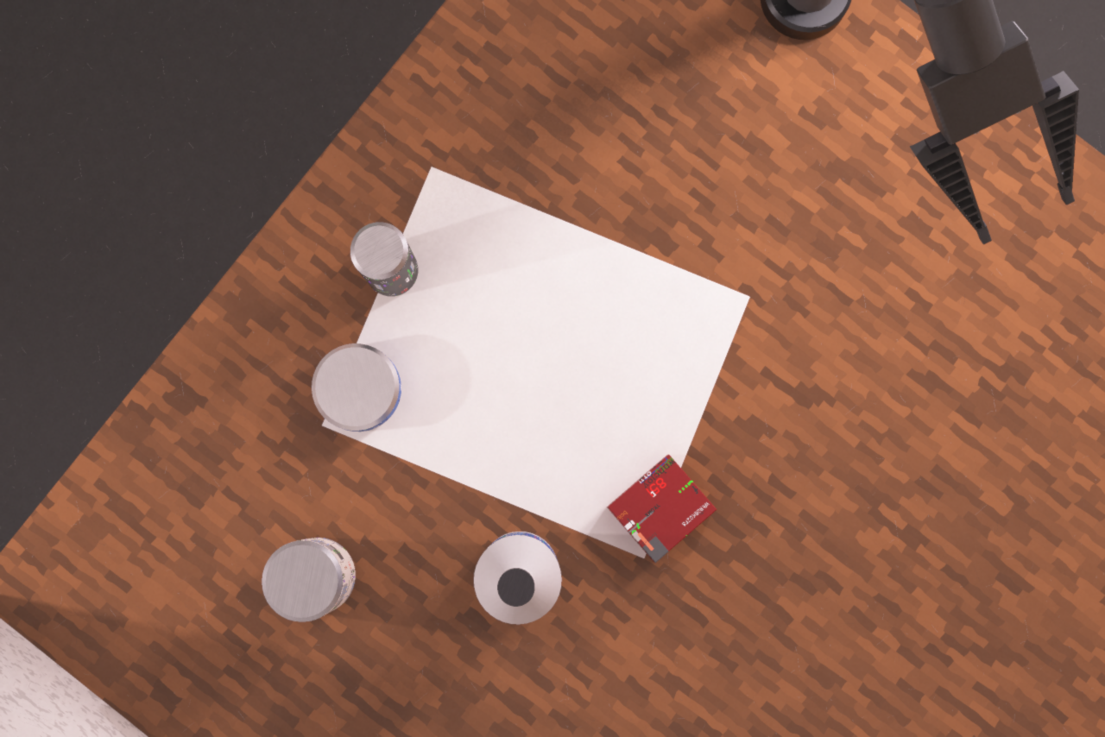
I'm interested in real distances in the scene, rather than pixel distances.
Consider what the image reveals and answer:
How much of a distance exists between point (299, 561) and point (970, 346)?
2.265 ft

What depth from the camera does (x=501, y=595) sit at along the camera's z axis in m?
1.270

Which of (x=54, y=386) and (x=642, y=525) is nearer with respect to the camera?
(x=642, y=525)

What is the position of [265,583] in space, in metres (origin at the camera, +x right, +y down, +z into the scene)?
(-0.262, 0.197, 1.459)

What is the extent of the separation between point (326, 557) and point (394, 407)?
17.6 centimetres

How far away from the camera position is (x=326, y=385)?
5.079 ft

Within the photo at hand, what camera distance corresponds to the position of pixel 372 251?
4.788 ft

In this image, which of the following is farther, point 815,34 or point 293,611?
point 815,34

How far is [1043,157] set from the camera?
63.36 inches

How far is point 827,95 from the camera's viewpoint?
161.2 centimetres

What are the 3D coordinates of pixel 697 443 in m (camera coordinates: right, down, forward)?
(0.144, 0.074, 1.583)

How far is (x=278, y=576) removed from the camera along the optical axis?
1459 millimetres

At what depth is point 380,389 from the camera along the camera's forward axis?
5.080ft

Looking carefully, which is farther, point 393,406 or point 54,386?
point 54,386

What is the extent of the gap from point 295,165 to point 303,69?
14.8cm

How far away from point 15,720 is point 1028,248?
1050 millimetres

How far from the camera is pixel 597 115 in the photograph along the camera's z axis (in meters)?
1.608
